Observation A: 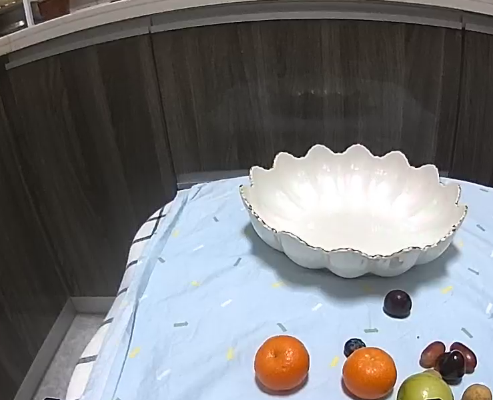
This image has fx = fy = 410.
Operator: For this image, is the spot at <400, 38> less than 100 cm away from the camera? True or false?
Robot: True.
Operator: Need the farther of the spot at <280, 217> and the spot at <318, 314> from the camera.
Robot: The spot at <280, 217>.
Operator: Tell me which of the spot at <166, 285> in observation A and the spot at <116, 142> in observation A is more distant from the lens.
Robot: The spot at <116, 142> in observation A.
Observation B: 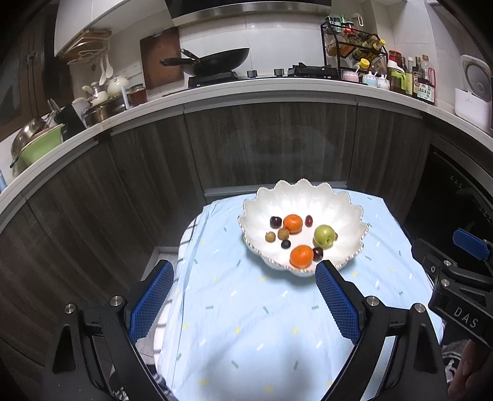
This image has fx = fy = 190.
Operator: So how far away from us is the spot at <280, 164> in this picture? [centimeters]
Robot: Around 65.6 cm.
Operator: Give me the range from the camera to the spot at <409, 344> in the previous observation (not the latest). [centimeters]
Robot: Around 35.3 cm.
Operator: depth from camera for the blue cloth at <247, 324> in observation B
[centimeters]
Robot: Around 28.1 cm.
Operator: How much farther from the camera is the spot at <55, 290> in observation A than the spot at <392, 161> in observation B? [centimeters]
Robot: 41.1 cm.
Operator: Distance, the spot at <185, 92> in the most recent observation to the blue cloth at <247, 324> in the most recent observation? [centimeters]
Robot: Around 62.4 cm.
